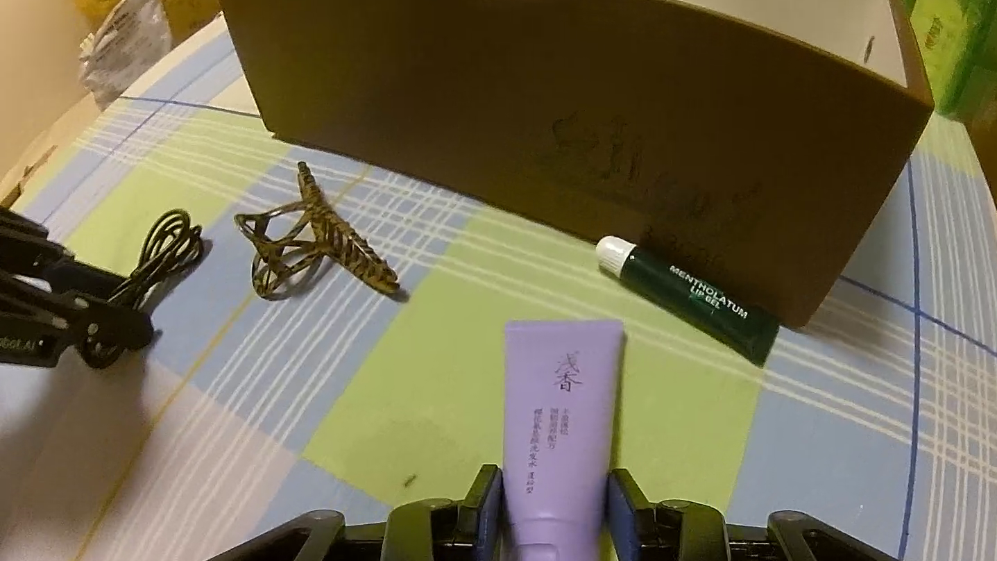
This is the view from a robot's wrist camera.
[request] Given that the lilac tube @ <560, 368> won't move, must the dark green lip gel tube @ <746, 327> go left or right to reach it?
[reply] left
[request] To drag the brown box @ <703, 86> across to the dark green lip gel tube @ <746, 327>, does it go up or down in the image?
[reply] down
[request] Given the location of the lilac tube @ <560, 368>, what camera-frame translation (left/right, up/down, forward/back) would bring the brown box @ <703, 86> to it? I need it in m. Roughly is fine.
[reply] left: 0.04 m, down: 0.09 m, forward: 0.02 m
